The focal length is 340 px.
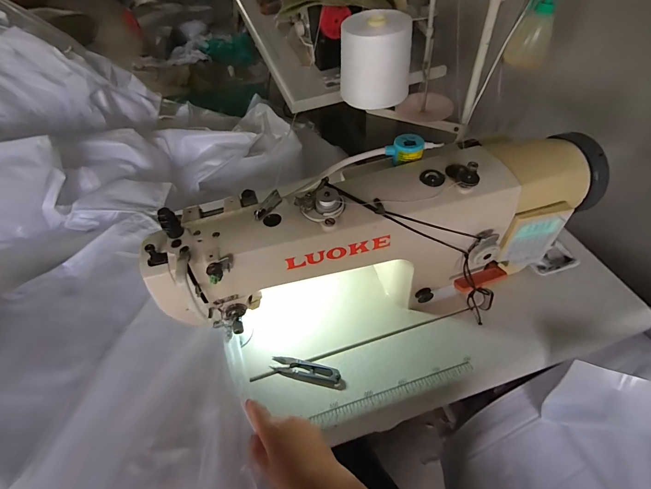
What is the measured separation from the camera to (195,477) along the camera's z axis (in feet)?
1.340

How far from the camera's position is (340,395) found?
18.51 inches

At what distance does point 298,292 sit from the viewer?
21.57 inches

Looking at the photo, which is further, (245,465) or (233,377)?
(233,377)

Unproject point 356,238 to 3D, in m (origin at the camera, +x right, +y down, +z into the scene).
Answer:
(0.035, -0.007, 0.389)

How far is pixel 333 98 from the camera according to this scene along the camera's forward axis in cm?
97.5

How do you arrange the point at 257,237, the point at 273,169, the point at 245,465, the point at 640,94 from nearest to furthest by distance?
the point at 257,237, the point at 245,465, the point at 640,94, the point at 273,169

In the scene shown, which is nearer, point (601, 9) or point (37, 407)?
point (37, 407)

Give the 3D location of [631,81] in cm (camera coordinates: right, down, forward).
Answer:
(58.0, -30.9, 63.7)

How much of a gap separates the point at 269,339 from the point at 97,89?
113.9 cm

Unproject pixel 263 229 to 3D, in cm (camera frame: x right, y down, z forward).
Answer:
(-6.9, -1.7, 37.6)

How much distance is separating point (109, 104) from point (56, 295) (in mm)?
907

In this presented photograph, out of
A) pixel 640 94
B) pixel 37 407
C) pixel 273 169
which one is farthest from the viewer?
pixel 273 169

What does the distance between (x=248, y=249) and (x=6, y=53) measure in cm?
122.0

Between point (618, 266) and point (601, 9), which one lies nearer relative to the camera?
point (601, 9)

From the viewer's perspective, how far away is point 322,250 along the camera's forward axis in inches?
15.25

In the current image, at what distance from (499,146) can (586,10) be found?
43.6 cm

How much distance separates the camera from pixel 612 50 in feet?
2.155

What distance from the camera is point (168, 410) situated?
454 millimetres

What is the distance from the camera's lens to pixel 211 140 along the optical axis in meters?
1.081

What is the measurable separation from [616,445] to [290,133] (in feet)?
3.168

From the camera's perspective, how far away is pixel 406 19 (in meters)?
0.684

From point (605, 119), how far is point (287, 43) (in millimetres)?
1041
